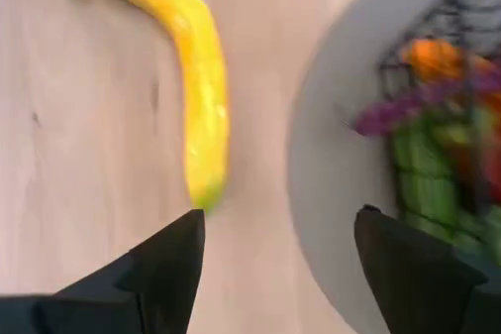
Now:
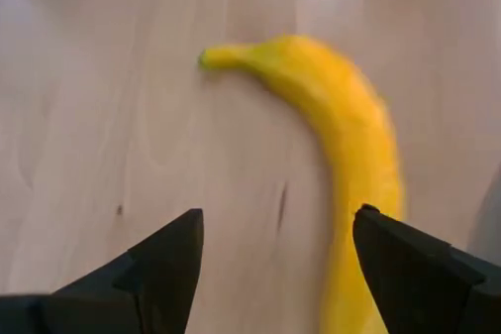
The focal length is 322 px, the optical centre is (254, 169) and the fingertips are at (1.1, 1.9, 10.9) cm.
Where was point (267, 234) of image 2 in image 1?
[147, 121]
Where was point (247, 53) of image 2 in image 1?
out of view
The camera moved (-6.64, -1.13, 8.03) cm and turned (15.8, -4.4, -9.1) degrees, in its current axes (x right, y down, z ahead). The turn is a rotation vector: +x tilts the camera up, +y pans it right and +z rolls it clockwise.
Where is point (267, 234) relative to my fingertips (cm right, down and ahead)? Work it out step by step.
In image 1: (147, 121)
Lens distortion: small
Corrected for the turn = (147, 121) rotated by (-15.8, 4.4, 9.1) degrees = (176, 196)
Shift in x = 176 - 267 = -91 px
Pixels from centre = 176 - 254 = -78 px
Depth = (focal length * move right - pixels from centre * move ahead) / shift = (322 * (-6.64) - (-78) * 8.03) / (-91) = (-2138.08 - (-626.34)) / (-91) = -1511.74 / (-91) = 16.6 cm
Right of the camera = (x - centre x) * depth / focal length = (267 - 254) * 16.6 / 322 = 0.7 cm
Down from the camera = (y - centre y) * depth / focal length = (234 - 169) * 16.6 / 322 = 3.4 cm
From the fingertips = (right, down, depth) - fingertips = (0.7, 3.4, 16.6) - (1.1, 1.9, 10.9) = (-0.4, 1.5, 5.7) cm
Between the fingers? no
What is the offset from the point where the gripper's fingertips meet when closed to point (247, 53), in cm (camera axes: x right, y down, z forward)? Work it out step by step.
In image 1: out of view, so can't triangulate
Depth ≈ 19.0 cm
Right of the camera = (x - centre x) * depth / focal length = (247 - 254) * 19.0 / 322 = -0.4 cm
Down from the camera = (y - centre y) * depth / focal length = (53 - 169) * 19.0 / 322 = -6.8 cm
From the fingertips = (right, down, depth) - fingertips = (-0.4, -6.8, 19.0) - (1.1, 1.9, 10.9) = (-1.5, -8.7, 8.1) cm
Between the fingers? no
